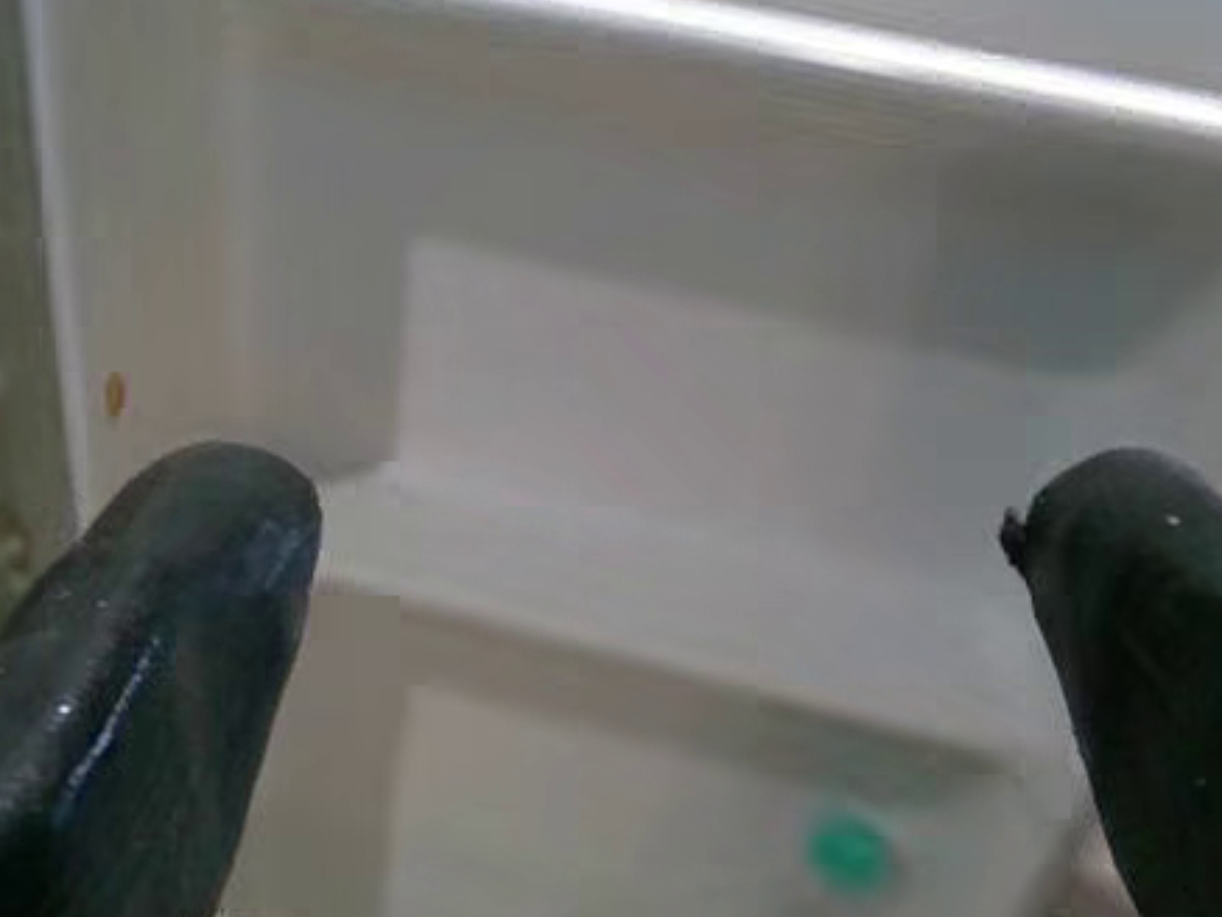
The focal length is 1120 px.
1. Can you estimate how wide the green cap actually is? Reply in plain English.
I'd put it at 33 millimetres.
